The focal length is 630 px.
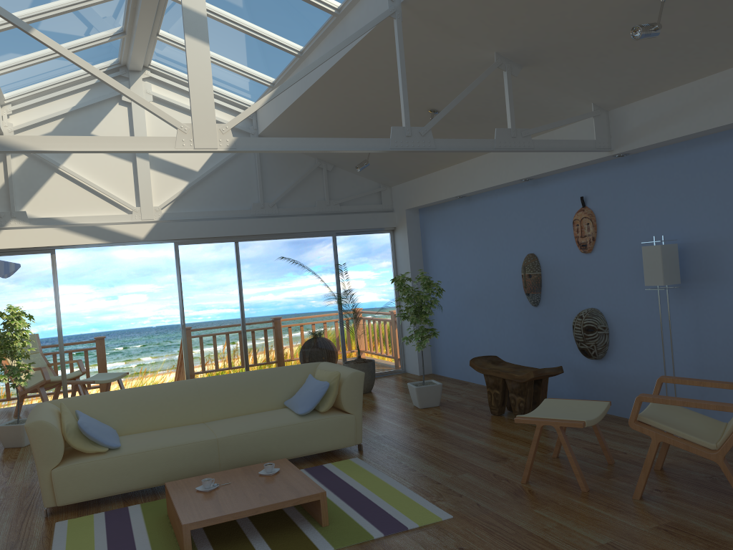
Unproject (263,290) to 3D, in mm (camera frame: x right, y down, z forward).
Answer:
(-1296, 193, 7955)

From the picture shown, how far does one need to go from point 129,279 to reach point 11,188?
688 centimetres

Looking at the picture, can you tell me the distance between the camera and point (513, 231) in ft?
21.8

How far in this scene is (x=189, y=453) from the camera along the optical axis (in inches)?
177

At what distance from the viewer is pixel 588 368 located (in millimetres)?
5791

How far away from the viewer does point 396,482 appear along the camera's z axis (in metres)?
4.25

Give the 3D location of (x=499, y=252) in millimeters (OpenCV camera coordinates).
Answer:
(1442, -245, 6894)

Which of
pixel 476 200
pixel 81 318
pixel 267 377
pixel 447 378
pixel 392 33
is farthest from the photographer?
pixel 81 318

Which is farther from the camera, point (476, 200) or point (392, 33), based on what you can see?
point (476, 200)

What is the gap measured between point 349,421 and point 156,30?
435cm

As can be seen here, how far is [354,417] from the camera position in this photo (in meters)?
5.03

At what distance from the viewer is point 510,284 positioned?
6.76 meters

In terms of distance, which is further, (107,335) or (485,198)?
(107,335)

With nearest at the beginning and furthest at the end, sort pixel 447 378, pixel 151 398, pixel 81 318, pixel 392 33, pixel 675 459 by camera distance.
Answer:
pixel 675 459
pixel 392 33
pixel 151 398
pixel 447 378
pixel 81 318

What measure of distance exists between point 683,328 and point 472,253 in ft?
9.46

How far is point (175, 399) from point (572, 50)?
3984 millimetres

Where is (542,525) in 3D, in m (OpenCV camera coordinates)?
(0.95, 1.35, 3.42)

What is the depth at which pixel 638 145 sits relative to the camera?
4.84 m

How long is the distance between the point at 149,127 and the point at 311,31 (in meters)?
2.75

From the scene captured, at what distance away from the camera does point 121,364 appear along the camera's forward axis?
13.4 m

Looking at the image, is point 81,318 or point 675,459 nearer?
point 675,459

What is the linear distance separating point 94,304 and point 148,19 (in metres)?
8.61

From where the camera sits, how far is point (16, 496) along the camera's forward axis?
4.69 meters
